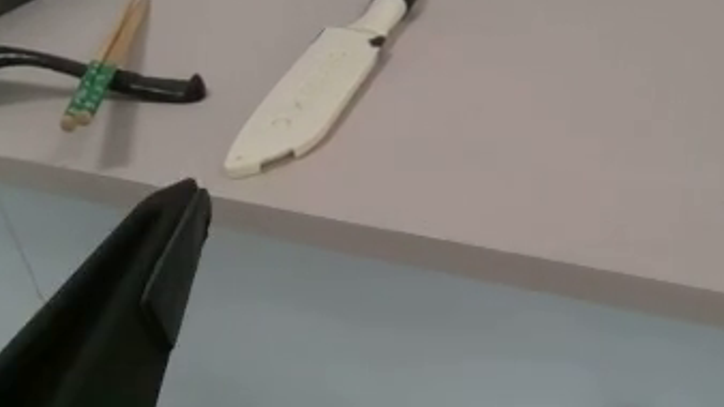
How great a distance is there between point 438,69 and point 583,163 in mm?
119

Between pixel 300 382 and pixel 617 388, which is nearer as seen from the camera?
pixel 617 388

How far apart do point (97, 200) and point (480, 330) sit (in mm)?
192

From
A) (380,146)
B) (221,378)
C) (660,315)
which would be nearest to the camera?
(660,315)

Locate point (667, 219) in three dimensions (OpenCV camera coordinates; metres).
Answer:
(0.130, 0.007, 0.287)

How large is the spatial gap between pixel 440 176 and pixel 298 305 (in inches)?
3.81

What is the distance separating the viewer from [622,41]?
42.6 cm

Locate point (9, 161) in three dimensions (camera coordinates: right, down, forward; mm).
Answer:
(-171, -20, 355)

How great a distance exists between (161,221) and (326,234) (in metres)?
0.19

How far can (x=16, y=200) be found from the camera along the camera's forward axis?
385 millimetres

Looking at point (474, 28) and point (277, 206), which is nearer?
point (277, 206)

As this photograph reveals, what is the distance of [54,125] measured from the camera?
0.38 metres

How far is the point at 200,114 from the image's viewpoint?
1.232 ft

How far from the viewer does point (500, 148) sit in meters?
0.34

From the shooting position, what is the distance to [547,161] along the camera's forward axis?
0.33 metres

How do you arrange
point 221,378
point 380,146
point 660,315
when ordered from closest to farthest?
point 660,315, point 380,146, point 221,378

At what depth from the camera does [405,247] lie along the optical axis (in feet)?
0.94

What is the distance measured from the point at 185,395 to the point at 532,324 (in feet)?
0.81

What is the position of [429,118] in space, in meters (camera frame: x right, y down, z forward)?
(0.035, -0.043, 0.362)

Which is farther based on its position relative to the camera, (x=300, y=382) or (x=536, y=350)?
(x=300, y=382)

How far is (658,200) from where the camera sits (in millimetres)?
298

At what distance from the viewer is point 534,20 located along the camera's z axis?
1.502 ft

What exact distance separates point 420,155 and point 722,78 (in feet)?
0.63
